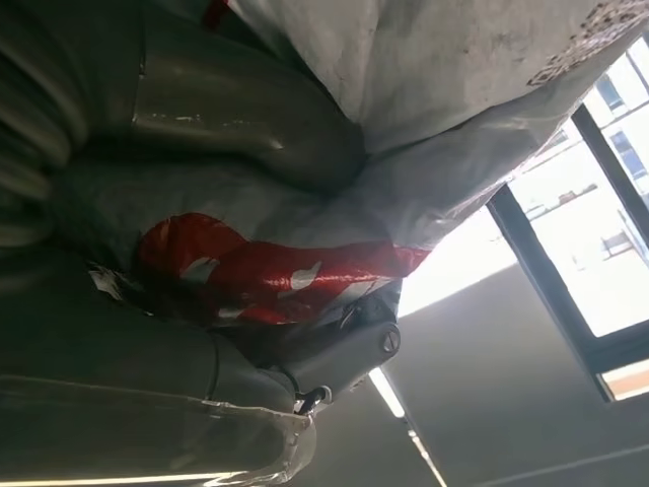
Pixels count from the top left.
Prompt: Let me know whether point (509, 443) is farther from the camera than 3 feet. Write 1 for yes and 0 for no.
Response: 1

Prompt: Need depth of point (550, 265) from the camera. I need it in feet. Leave out the unit.
Response: 6.9

Prompt: How far does point (442, 414) lie from the point of view of this shot? I need it in feet. Leave out the unit.
Response: 7.6

Prompt: Estimate the distance that separates point (550, 265) and point (563, 171). I need it in feet. Leave out the unit.
Response: 1.6

